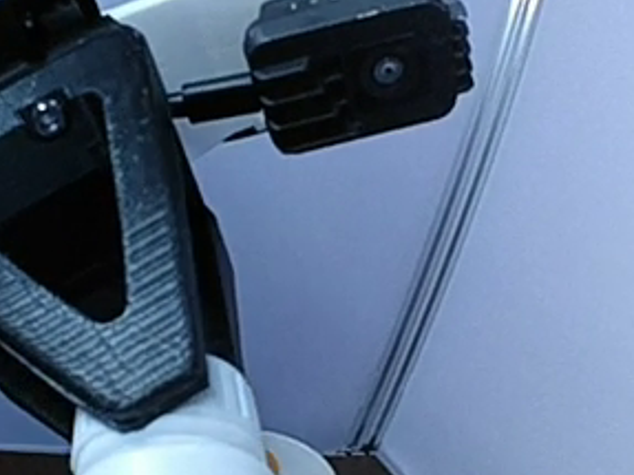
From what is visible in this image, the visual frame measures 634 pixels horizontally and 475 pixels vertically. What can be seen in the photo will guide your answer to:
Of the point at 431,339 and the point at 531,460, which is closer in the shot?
the point at 531,460

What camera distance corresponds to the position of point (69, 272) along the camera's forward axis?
0.154 meters

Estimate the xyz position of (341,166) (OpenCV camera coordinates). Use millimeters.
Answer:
(26, -75, 800)

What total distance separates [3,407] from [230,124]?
0.631m

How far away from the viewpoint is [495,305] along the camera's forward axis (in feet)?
2.744

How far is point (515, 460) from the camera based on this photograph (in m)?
0.769

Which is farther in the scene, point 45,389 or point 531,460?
point 531,460

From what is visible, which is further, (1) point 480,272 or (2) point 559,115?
(1) point 480,272

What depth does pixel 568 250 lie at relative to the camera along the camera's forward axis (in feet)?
2.514

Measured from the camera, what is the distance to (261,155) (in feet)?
2.448

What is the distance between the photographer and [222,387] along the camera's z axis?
0.362 ft

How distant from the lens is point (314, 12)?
172mm

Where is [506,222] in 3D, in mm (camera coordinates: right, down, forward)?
(219, -17, 846)

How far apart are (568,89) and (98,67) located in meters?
0.742

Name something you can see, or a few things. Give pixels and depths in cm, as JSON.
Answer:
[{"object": "frame post", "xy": [465, 195], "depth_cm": 88.5}]

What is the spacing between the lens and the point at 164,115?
13.5 cm

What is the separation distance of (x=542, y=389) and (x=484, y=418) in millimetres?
86

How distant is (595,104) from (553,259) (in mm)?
169
